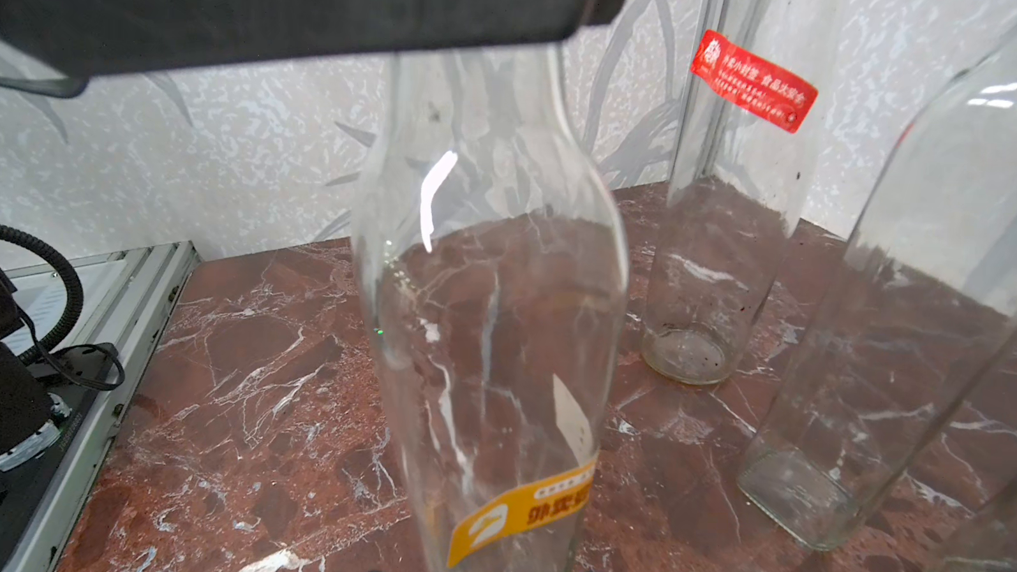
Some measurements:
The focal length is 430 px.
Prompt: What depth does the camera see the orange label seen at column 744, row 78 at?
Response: About 21.7 cm.

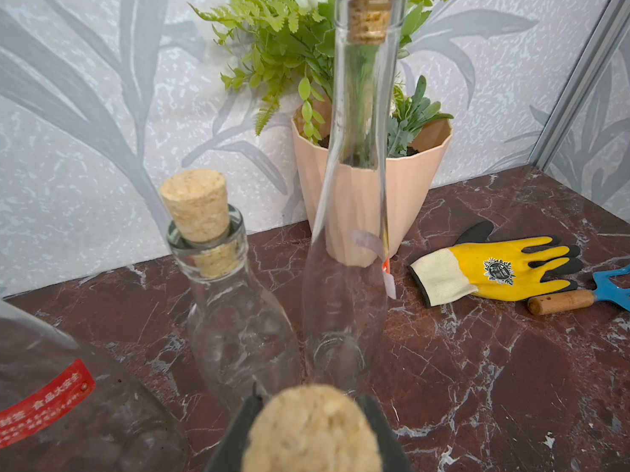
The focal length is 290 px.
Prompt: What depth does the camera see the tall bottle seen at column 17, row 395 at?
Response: About 13.4 cm.

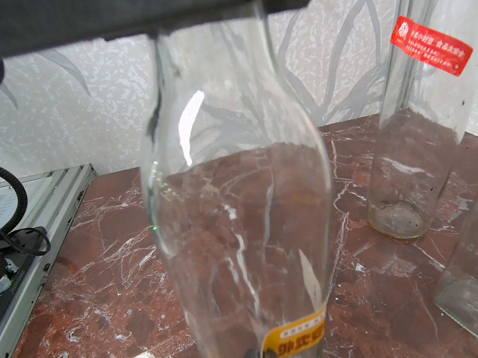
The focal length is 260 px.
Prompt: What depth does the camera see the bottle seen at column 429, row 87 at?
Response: About 22.2 cm.

